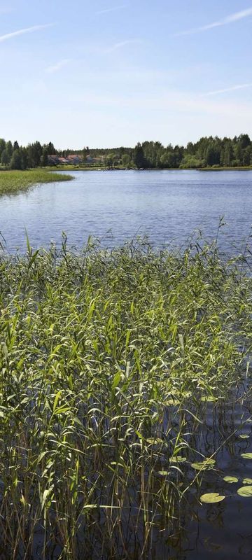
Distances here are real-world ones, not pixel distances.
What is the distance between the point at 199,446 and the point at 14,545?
3056mm

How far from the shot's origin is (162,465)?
7285mm

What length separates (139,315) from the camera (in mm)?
9281

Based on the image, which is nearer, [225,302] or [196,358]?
[196,358]

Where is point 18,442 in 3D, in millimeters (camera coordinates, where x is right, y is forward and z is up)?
(-1293, 6629, -1959)

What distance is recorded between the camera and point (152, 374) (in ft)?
21.1

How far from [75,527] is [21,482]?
0.82 m

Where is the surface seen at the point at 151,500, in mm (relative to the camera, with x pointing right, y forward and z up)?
(308, 6633, -2659)

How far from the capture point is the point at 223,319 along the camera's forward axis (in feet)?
39.4

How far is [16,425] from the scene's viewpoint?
5949 mm

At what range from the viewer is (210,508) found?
6625mm

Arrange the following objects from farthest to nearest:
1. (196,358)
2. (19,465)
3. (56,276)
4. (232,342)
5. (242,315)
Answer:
(56,276), (242,315), (232,342), (196,358), (19,465)

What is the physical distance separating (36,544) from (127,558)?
105 centimetres

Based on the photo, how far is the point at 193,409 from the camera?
8.73m

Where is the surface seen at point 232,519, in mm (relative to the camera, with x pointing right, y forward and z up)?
(1251, 6453, -2809)

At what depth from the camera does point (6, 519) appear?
5512 mm

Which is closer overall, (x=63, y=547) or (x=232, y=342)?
(x=63, y=547)

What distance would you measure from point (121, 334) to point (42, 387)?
213 centimetres

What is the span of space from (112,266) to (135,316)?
591cm

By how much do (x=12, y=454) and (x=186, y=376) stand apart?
2.44m

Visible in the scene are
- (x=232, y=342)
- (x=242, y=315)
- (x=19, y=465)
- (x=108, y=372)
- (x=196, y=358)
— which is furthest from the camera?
(x=242, y=315)

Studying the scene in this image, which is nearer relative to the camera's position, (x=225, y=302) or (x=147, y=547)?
(x=147, y=547)

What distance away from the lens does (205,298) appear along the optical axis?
1160cm
